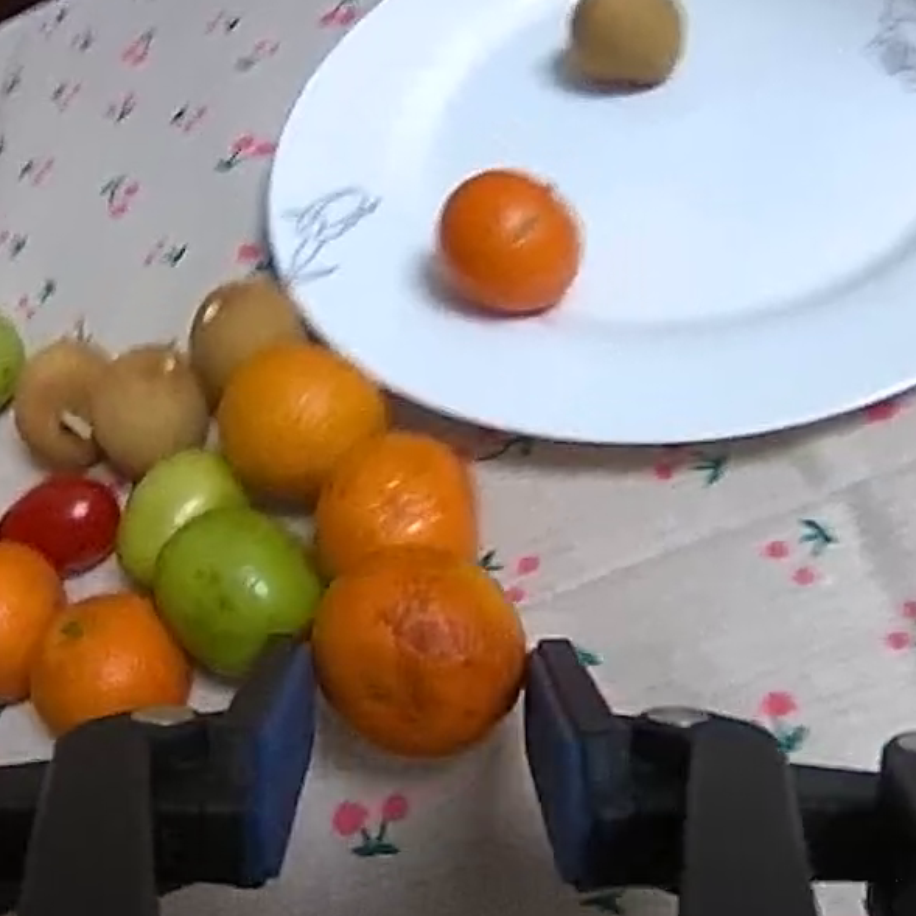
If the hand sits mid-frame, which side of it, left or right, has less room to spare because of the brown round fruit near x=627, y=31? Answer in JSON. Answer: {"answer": "right"}
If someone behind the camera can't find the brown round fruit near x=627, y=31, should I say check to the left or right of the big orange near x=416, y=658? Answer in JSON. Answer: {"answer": "right"}
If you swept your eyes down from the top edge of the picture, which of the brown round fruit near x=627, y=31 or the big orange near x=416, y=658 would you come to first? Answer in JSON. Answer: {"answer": "the brown round fruit"}
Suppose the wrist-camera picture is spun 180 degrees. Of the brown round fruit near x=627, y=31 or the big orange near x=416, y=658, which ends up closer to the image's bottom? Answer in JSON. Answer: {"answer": "the brown round fruit"}
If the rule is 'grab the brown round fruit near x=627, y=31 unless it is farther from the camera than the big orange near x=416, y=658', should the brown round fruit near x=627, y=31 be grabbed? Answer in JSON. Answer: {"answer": "no"}
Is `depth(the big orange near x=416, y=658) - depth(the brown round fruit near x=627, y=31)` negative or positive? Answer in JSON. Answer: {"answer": "negative"}
